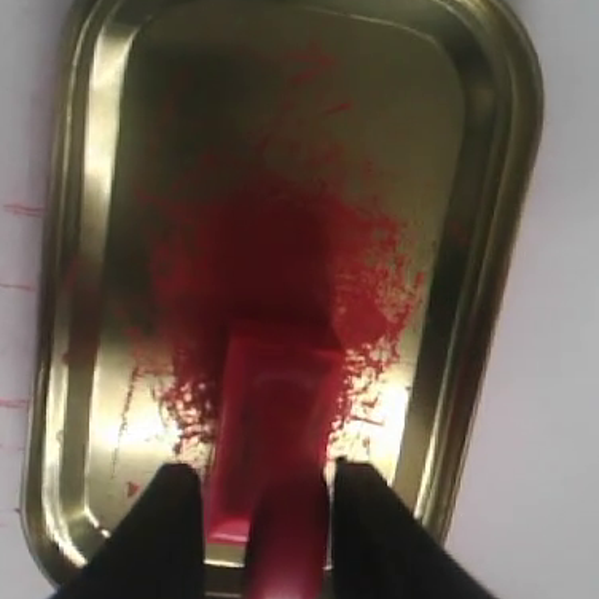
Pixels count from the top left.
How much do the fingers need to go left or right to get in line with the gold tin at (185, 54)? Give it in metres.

Left: 0.014 m.

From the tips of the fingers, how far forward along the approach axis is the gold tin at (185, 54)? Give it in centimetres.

4.5 cm.

